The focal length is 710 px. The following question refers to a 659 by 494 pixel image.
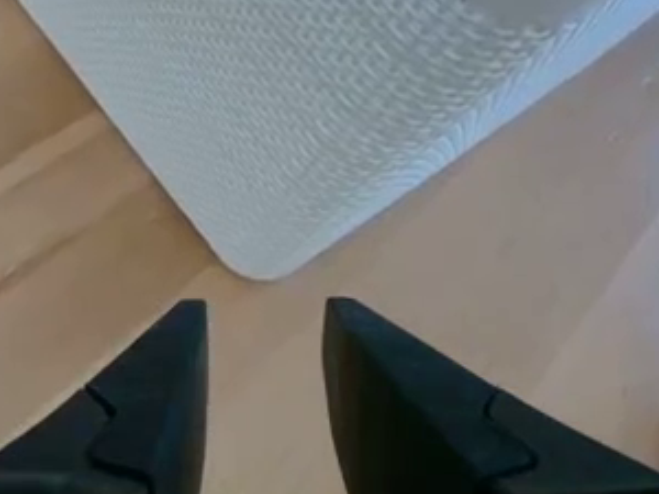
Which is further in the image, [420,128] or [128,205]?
[128,205]

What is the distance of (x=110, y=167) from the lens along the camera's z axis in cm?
31.3

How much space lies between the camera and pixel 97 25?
0.897 feet

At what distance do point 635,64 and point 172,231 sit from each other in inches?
13.44

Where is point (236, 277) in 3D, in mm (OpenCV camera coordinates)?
(-42, 14, 315)

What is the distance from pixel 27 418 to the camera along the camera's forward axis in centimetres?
25.4

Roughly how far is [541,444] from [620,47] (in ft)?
1.600

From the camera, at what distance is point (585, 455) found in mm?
67

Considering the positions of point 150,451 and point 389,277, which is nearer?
point 150,451

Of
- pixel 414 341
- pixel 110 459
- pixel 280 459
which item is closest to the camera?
pixel 110 459

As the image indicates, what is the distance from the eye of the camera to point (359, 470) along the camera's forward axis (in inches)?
3.64

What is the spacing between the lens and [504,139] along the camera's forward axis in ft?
1.380

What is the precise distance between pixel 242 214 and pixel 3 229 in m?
0.102

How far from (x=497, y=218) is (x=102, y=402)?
0.342m

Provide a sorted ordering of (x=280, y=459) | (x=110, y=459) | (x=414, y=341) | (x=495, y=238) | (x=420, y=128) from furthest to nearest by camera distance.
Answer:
(x=495, y=238)
(x=280, y=459)
(x=420, y=128)
(x=414, y=341)
(x=110, y=459)

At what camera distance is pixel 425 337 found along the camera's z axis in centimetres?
34.1

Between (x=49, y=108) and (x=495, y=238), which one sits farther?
(x=495, y=238)

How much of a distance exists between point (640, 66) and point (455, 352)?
0.266 m

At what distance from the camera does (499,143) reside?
418mm

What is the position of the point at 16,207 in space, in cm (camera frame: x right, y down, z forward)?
(-13.4, -1.7, 28.6)

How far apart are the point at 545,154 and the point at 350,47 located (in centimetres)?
26.3

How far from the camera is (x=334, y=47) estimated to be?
194 mm

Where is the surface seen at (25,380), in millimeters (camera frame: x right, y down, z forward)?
(-116, 52, 259)
